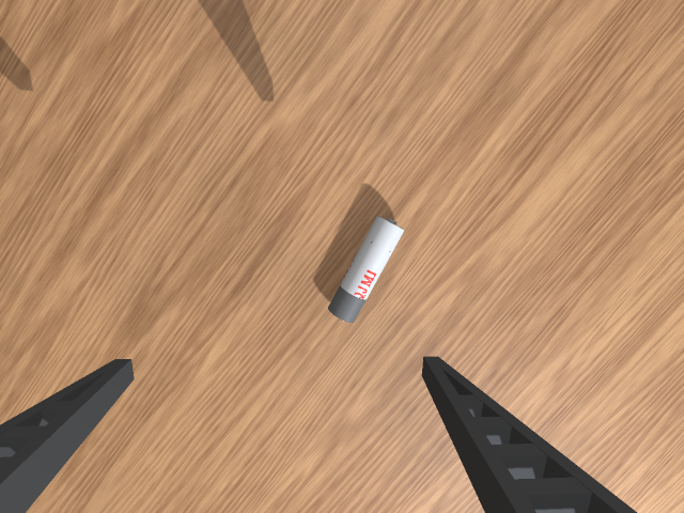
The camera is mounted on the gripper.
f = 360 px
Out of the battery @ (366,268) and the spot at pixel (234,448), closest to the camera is the battery @ (366,268).
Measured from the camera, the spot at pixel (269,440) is 18.9 centimetres away.
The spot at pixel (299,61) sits 15.5 centimetres from the camera.
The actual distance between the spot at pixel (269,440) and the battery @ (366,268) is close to 10.9 centimetres.
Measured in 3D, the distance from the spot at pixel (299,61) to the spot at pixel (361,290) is 10.4 centimetres.
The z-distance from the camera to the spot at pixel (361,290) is 16.1 centimetres.
